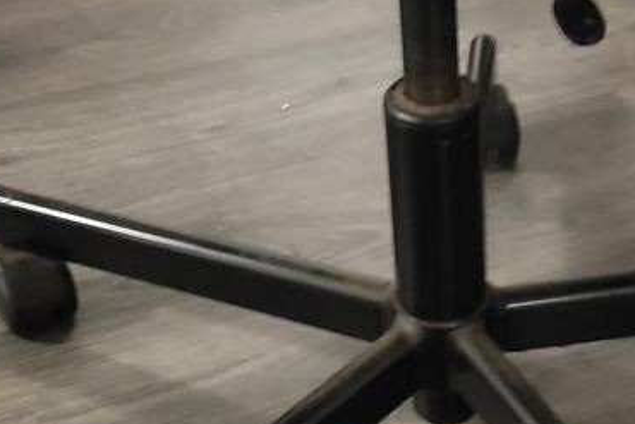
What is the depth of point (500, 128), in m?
0.97
